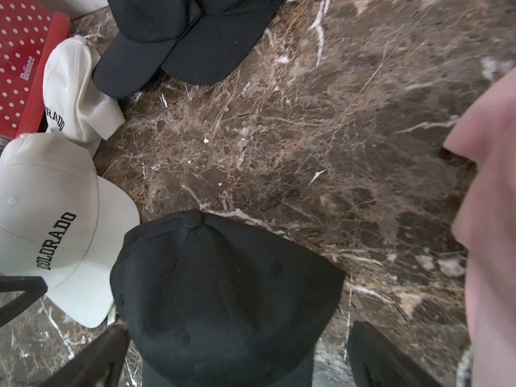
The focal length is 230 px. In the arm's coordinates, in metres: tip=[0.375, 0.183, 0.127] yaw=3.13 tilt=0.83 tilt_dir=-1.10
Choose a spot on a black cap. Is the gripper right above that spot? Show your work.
Black cap: pixel (216, 339)
Spot straight below the gripper: (302, 301)
Error right in the picture ≈ -0.028 m
Error up in the picture ≈ -0.011 m
Picture right, in the arm's axes = (cos(yaw), sin(yaw)) = (cos(3.13), sin(3.13)) = (-1.000, 0.012)
Picture up, in the arm's axes = (-sin(yaw), cos(yaw)) = (-0.012, -1.000)
Move = error right × picture right + error up × picture up = -0.028 × (-1.000, 0.012) + (-0.011) × (-0.012, -1.000) = (0.028, 0.011) m
Goal = tip + move = (0.375, 0.183) + (0.028, 0.011) = (0.403, 0.194) m
Length of the move = √(0.028² + 0.011²) = 0.030 m
Lined up (within 0.02 m)? 0.030 ≥ 0.02, so no
